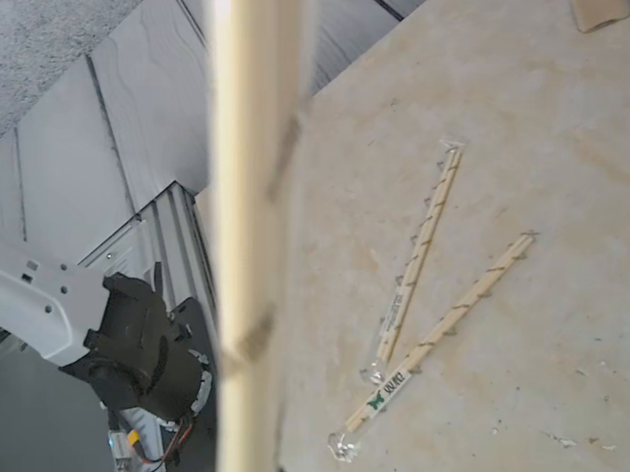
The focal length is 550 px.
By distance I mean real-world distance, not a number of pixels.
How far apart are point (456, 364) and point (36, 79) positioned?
514 mm

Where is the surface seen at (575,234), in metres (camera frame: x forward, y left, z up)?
(0.427, -0.184, 0.005)

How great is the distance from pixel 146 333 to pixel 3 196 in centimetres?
35.4

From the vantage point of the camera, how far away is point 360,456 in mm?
427

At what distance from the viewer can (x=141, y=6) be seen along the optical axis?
574 mm

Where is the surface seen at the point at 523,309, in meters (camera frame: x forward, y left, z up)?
(0.420, -0.143, -0.045)

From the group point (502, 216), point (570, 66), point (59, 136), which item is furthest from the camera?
point (59, 136)

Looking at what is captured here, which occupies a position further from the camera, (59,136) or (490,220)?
(59,136)

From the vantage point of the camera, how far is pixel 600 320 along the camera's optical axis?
39.2 centimetres

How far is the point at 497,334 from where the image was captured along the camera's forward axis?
0.42 meters

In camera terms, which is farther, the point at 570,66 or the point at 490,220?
the point at 570,66

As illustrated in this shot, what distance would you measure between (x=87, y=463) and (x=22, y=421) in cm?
14.3

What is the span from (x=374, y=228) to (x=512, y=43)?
219 mm

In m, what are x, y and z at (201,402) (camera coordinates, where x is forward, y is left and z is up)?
(0.504, 0.106, -0.136)

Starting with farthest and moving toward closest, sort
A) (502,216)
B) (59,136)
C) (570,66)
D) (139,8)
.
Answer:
(59,136) > (139,8) > (570,66) > (502,216)

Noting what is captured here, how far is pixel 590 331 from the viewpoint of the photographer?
1.285 ft

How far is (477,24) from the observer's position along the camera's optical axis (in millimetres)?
582

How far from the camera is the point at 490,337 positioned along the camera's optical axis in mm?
422

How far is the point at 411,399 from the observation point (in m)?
0.43

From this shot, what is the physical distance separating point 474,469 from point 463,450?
1.2 centimetres

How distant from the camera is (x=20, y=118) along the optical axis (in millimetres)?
602

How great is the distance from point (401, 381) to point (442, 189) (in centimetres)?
16.0
